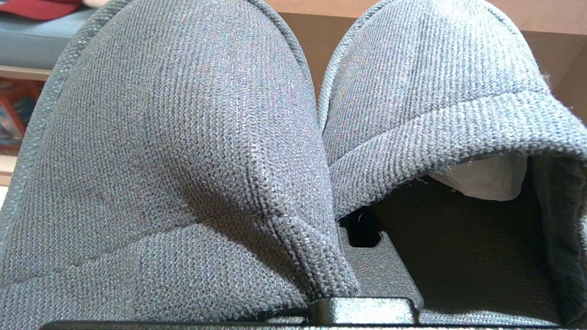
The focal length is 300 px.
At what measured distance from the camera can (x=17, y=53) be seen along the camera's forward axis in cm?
70.3

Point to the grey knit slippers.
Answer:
(183,137)
